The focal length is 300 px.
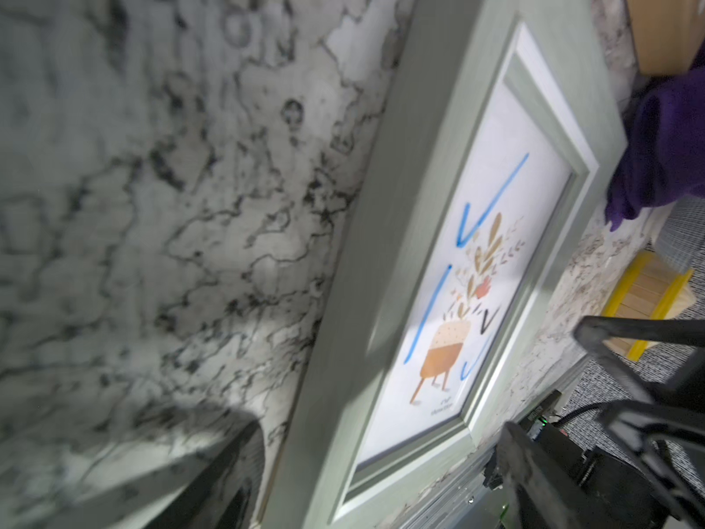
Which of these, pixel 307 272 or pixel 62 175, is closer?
pixel 62 175

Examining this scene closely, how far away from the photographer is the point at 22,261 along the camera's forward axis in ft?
0.17

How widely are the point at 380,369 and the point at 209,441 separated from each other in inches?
2.02

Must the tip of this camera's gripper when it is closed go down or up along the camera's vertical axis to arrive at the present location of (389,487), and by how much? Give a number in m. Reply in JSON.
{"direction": "down", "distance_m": 0.045}

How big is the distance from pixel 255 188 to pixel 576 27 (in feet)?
0.33

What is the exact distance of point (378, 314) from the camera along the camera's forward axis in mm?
79

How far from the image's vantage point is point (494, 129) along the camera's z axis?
3.52 inches

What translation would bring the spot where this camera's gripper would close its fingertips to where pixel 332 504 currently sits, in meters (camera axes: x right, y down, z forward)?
(-0.013, 0.029, 0.011)

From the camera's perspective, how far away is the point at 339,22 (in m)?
0.06

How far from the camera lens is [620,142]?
15.1cm

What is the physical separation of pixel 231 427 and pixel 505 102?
122mm

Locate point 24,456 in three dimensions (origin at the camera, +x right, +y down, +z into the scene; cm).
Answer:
(-6.3, 3.5, 6.1)

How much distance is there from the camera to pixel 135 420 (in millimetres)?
71

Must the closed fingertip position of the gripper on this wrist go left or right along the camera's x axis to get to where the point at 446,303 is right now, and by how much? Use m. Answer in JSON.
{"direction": "right", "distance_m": 0.031}

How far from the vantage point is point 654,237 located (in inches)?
16.01

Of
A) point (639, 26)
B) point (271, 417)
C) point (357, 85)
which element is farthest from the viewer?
point (639, 26)

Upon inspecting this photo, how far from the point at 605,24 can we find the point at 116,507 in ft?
0.75

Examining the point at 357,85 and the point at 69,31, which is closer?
the point at 69,31

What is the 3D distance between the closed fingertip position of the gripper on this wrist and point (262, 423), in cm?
3.5

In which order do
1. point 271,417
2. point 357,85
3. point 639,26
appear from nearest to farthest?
point 357,85
point 271,417
point 639,26

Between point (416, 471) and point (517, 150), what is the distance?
0.485 ft

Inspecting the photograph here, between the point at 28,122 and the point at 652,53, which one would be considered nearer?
the point at 28,122

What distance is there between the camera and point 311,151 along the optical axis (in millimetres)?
69

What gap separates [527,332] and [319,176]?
17.2cm

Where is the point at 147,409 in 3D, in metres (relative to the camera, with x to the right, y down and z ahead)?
(-0.047, 0.031, 0.071)

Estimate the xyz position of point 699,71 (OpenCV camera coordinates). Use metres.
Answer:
(0.196, -0.102, 0.155)

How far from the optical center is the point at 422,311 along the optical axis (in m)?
0.11
